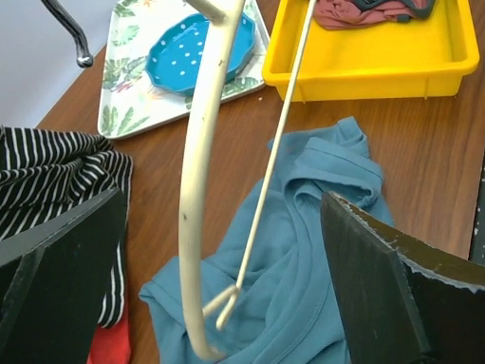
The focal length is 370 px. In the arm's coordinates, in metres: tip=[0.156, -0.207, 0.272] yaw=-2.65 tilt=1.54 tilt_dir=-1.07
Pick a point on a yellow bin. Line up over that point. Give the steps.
Yellow bin: at (418, 57)
Going straight down, the gripper lands at: (320, 330)
Gap right in the image ~ 0.177 m
Gap up in the image ~ 0.324 m
Image right, in the arm's axes = (cos(yaw), sin(yaw)) = (cos(-2.65), sin(-2.65)) = (-0.882, -0.472)
Image up, in the arm's axes = (-sin(yaw), cos(yaw)) = (0.472, -0.882)
Move = gap right * image right + gap up * image up = 0.177 * (-0.882, -0.472) + 0.324 * (0.472, -0.882) = (-0.003, -0.369) m
Target = tip + move = (0.156, -0.207) + (-0.003, -0.369) = (0.153, -0.576) m
Distance to move = sqrt((-0.003)**2 + (-0.369)**2) = 0.369 m
Lined up before the move (within 0.02 m)? 0.369 >= 0.02, so no
